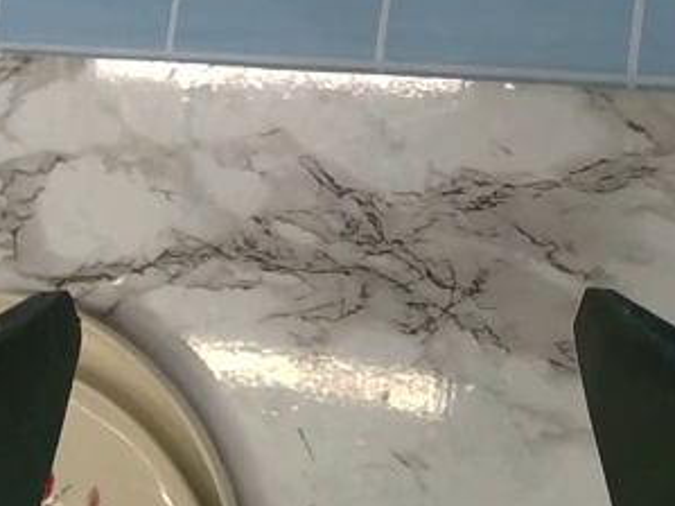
<question>is the point at x=251, y=163 further away than 50 cm from cam
Answer yes or no.</question>
<answer>no</answer>
<question>From the camera's viewpoint, is the point at x=244, y=25 closer in than the point at x=7, y=245? Answer yes or no.</question>
<answer>yes</answer>
<question>Determine the distance from the point at x=459, y=89 to the point at x=244, y=25.</question>
<answer>~8.2 cm</answer>
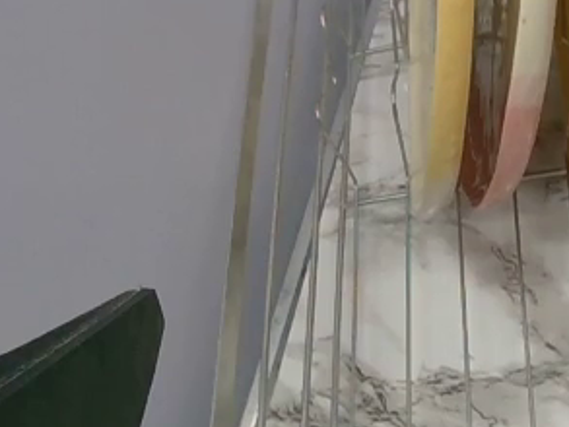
<question>is the point at x=72, y=272 further away than 84 cm from cam
Answer yes or no.</question>
<answer>no</answer>
<question>From the camera's viewpoint, is the point at x=286, y=105 closer in than the point at x=426, y=158? Answer yes or no.</question>
<answer>no</answer>
<question>Determine the distance from the point at x=356, y=204 to the point at x=426, y=158.</question>
<answer>~15.8 cm</answer>
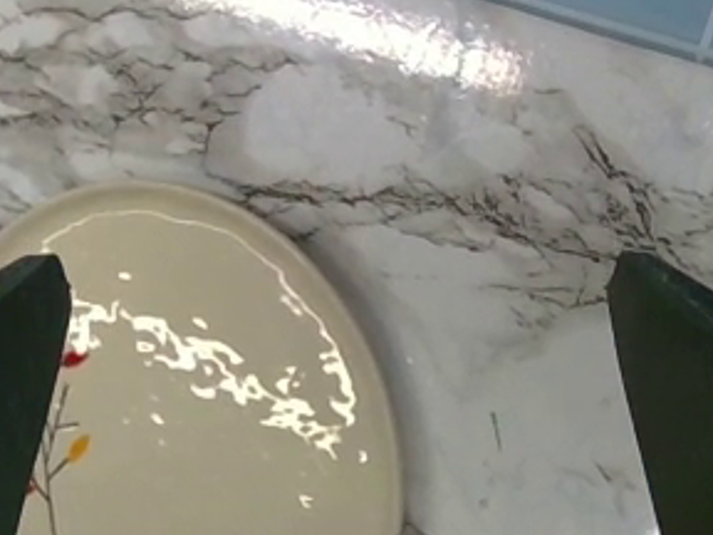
<question>is the point at x=347, y=278 further away than 50 cm from cam
Answer yes or no.</question>
<answer>no</answer>
<question>Determine the distance from the point at x=347, y=278 to the point at x=68, y=239.</question>
<answer>~11.4 cm</answer>
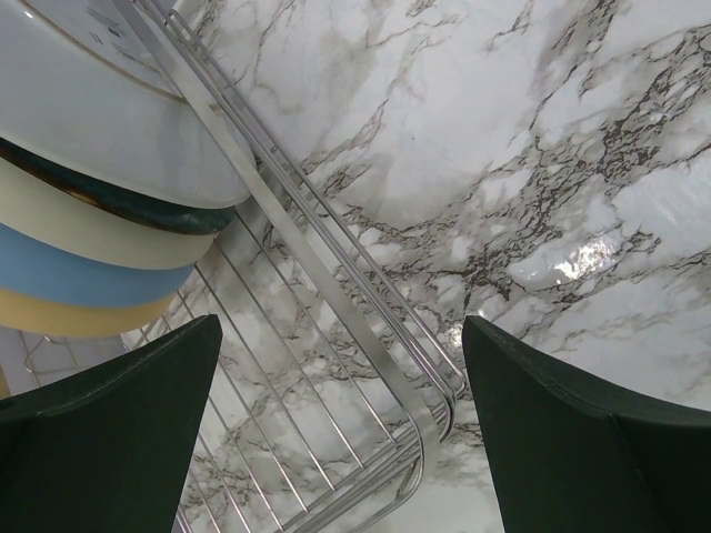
<question>is the point at x=649, y=49 further away than 10 cm from cam
Answer yes or no.</question>
<answer>yes</answer>
<question>Determine the distance from the point at x=119, y=350 to the point at x=649, y=49.</question>
<answer>~48.7 cm</answer>
